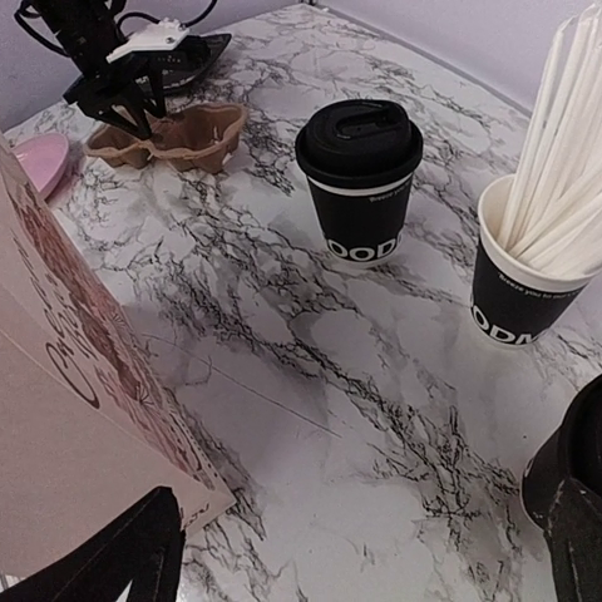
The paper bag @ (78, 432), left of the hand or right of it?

Left.

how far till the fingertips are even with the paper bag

2.0 centimeters.

